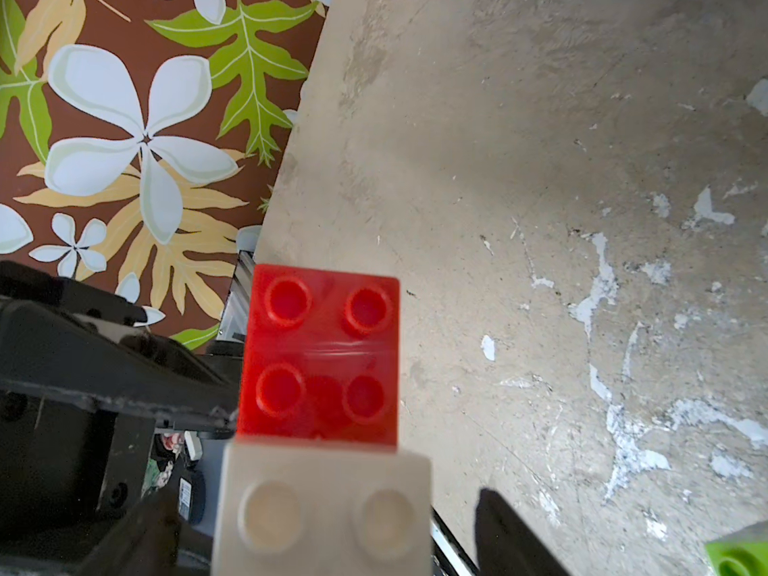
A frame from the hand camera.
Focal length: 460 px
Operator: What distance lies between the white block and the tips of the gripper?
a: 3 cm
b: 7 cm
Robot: a
